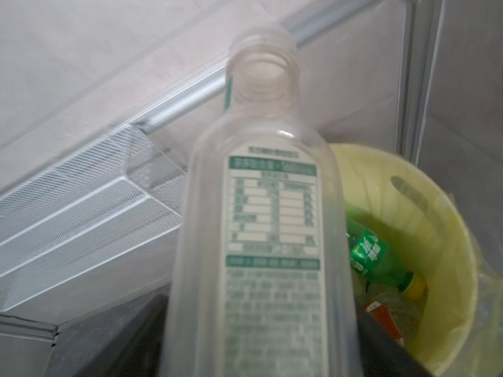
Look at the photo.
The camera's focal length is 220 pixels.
Operator: Looking at the picture, is the green bottle to the right or to the left of the fingertips?
Robot: Right
Operator: Relative to where the bin at (x=395, y=200) is in the frame, is the green bottle up or down?
Robot: Down
Operator: Please indicate whether the bin at (x=395, y=200) is to the right or left of the gripper jaws in the image.
Robot: Right
